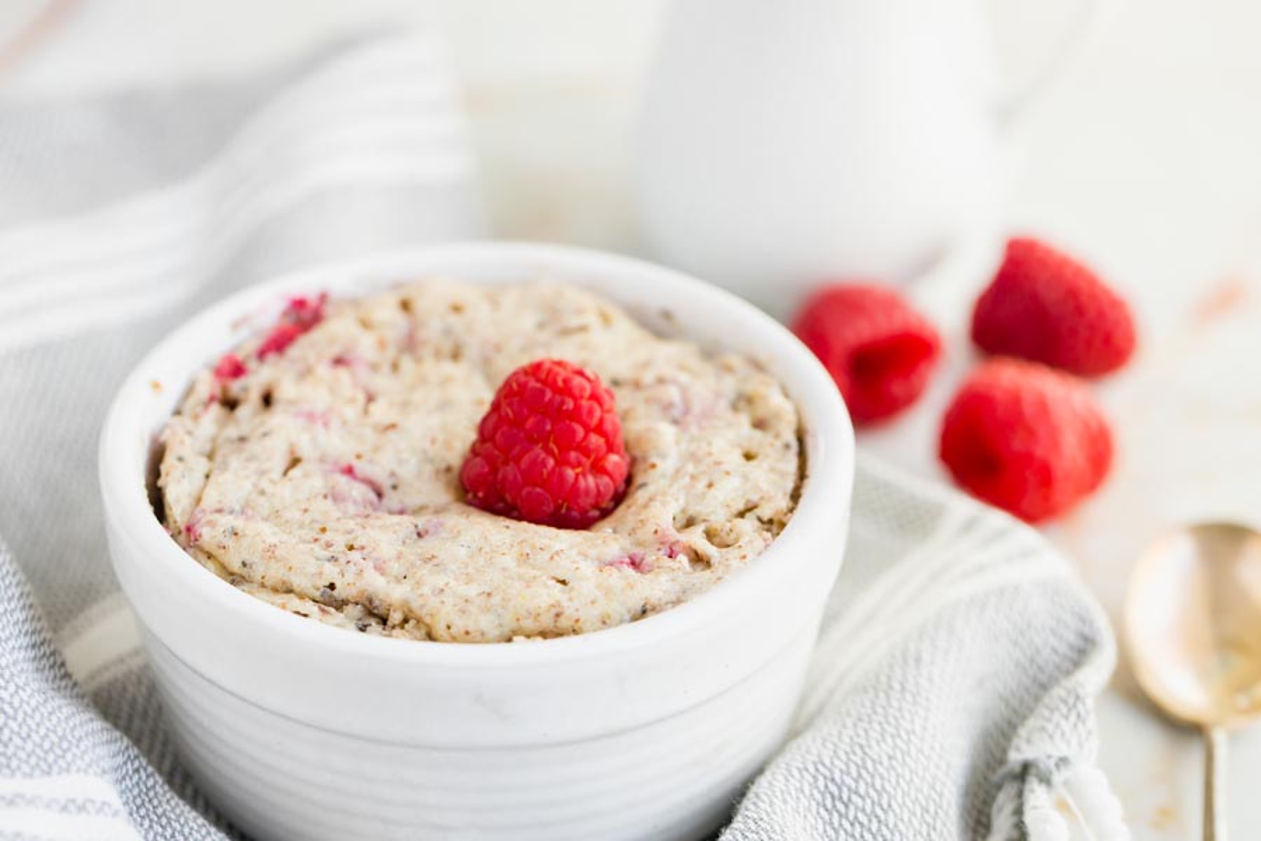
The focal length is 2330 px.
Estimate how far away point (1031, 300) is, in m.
0.404
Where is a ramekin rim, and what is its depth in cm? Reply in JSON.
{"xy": [541, 651], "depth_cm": 27.5}
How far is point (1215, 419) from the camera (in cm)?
40.8
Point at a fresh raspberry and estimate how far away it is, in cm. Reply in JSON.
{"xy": [548, 449], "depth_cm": 30.1}
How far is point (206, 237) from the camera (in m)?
0.409
